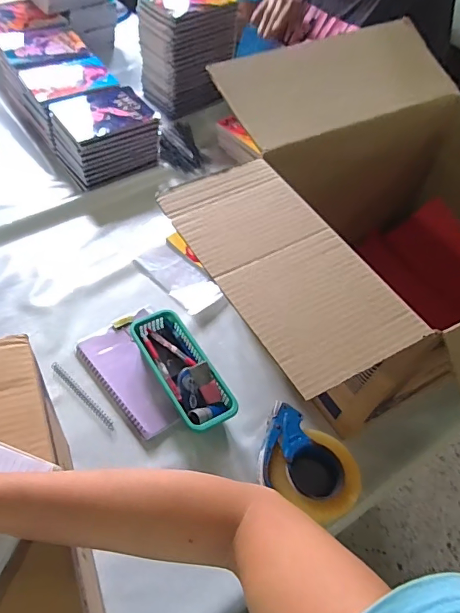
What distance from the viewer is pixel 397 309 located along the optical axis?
0.516m

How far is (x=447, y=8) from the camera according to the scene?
104.4 centimetres

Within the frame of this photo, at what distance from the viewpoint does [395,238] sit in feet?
3.299

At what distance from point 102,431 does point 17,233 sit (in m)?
0.546

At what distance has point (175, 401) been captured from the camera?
2.210ft

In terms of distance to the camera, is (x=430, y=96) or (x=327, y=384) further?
(x=430, y=96)

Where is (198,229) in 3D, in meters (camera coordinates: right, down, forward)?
(-0.043, -0.088, 0.568)

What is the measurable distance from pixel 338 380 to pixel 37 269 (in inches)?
27.96

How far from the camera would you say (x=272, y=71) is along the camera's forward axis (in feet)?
2.583

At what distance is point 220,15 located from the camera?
4.263 feet

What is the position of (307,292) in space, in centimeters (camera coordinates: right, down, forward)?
(8.4, -0.9, 52.2)

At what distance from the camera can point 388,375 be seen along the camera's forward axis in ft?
1.977

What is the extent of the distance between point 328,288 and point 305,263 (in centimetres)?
4.2

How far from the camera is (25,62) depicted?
1231 mm

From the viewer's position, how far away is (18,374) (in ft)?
1.294

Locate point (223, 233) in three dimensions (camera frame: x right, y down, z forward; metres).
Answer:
(-0.012, -0.082, 0.572)

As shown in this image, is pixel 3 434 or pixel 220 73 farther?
pixel 220 73

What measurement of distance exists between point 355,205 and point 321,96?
0.714 ft

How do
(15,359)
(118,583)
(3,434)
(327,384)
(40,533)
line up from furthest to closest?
(118,583) > (327,384) > (15,359) > (3,434) > (40,533)

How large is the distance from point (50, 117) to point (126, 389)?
0.753 metres

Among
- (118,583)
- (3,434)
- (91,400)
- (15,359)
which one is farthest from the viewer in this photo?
(91,400)

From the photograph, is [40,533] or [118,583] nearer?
[40,533]

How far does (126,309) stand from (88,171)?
1.313 ft
